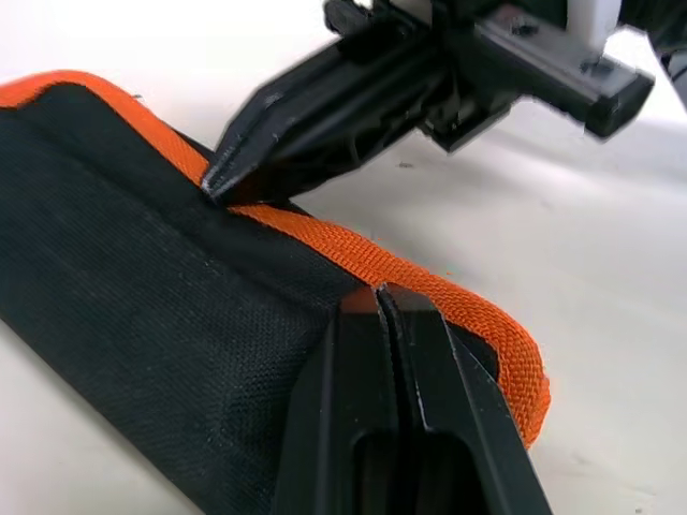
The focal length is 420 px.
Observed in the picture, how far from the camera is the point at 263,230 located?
0.379ft

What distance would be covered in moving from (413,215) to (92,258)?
0.101 m

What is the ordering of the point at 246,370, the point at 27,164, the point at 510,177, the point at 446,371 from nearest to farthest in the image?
the point at 446,371
the point at 246,370
the point at 27,164
the point at 510,177

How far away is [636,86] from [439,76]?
0.046 meters

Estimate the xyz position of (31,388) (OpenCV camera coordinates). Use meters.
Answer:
(-0.071, 0.030, 0.096)

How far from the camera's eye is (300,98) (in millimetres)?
109

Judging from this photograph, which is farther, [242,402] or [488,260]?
[488,260]

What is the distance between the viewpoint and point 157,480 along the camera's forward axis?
3.32 inches

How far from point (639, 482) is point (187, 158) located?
0.143 metres

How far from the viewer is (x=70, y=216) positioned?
0.110 meters

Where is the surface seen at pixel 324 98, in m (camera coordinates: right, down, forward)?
(-0.005, -0.040, 0.107)

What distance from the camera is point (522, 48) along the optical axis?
0.335ft

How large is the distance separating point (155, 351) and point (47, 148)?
7.6cm

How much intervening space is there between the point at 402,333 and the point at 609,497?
7.0 centimetres

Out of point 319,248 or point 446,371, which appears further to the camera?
point 319,248

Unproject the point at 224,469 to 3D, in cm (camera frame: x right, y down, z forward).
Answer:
(-2.2, 4.0, 8.0)

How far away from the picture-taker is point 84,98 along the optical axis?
0.135 metres

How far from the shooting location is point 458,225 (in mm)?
152

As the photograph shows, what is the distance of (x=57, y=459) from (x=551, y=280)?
5.63 inches

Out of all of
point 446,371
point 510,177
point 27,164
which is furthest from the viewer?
point 510,177

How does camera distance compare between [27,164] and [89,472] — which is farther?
[27,164]

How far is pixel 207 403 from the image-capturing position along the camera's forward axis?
3.33 inches

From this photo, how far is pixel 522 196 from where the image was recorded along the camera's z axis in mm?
165
